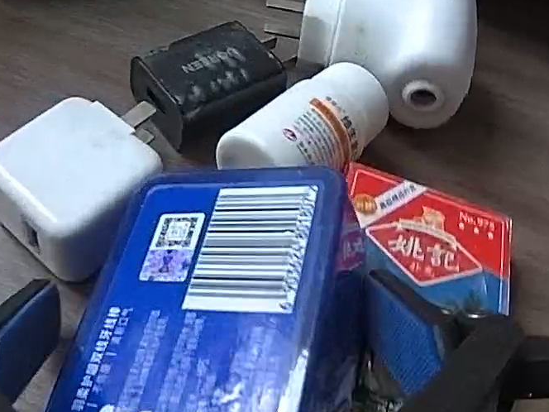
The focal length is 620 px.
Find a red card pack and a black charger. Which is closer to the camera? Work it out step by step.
Red card pack: at (437, 237), depth ≈ 17.6 cm
Black charger: at (211, 76), depth ≈ 20.8 cm
Depths: 17.6 < 20.8
Closer: red card pack
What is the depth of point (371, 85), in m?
0.20
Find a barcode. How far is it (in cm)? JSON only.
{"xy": [211, 304], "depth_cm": 12.8}
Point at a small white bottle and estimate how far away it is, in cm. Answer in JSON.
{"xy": [305, 123], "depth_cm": 18.4}
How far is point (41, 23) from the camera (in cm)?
25.0
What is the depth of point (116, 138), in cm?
17.5
